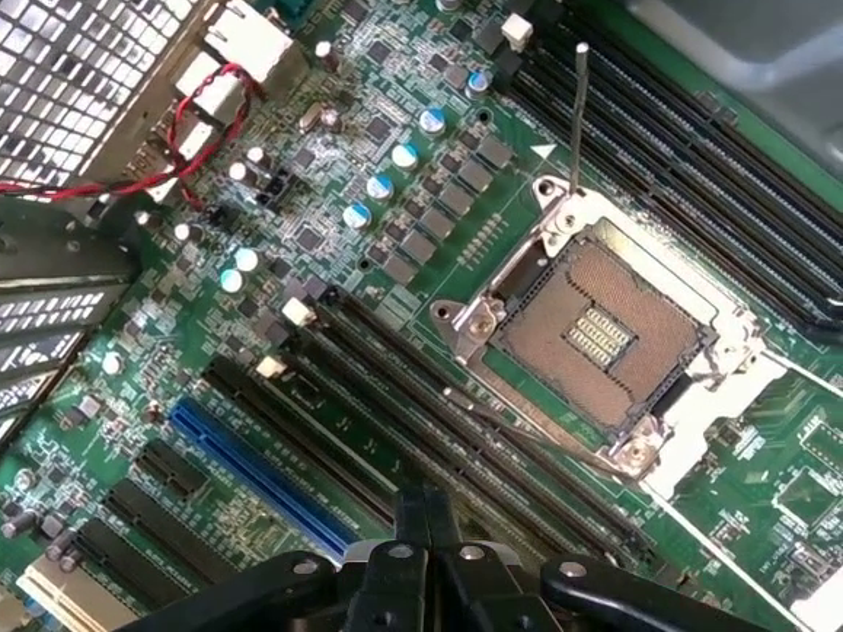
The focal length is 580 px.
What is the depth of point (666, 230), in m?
0.198
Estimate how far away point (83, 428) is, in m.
0.219
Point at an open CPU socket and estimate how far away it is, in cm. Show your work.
Location: (609, 331)
Edge pixels: (534, 423), (679, 252)
Size in the image = sqrt((679 - 534)^2 + (423 - 252)^2) = 224 px
True size: about 7.8 cm
Distance from the camera = focal length * true size / size in the image = 580 * 7.8 / 224 = 20.2 cm
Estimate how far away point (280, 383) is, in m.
0.210
